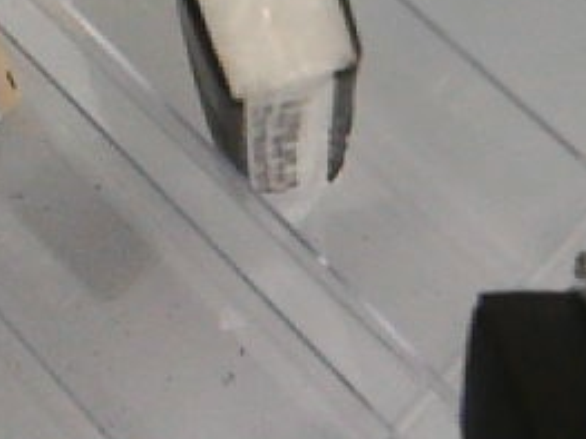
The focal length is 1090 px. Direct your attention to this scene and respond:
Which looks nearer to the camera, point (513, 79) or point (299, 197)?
point (299, 197)

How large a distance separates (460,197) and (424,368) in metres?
0.051

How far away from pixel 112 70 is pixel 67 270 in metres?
0.062

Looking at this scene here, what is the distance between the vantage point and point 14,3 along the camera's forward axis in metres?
0.326

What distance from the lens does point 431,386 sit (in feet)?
1.032

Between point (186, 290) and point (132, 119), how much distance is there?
0.054 m

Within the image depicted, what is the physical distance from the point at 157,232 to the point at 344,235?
2.13 inches

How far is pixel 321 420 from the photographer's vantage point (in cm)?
31.0

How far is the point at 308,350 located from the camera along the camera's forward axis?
0.314 meters

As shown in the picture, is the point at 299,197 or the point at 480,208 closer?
the point at 299,197

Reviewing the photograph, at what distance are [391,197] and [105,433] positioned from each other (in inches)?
4.11

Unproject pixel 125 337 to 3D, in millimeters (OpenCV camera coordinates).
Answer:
(-47, 33, 310)

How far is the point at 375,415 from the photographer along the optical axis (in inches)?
12.20

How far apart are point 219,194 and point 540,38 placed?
0.362 feet

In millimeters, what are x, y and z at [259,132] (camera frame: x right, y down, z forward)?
(-6, -15, 189)

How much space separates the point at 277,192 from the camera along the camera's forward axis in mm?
229

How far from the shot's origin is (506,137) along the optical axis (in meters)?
0.334

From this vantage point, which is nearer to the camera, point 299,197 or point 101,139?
point 299,197

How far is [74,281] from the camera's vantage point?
312 millimetres

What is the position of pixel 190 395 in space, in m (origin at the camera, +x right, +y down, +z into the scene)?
(-0.028, 0.048, 0.308)

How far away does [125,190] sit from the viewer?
0.319 metres
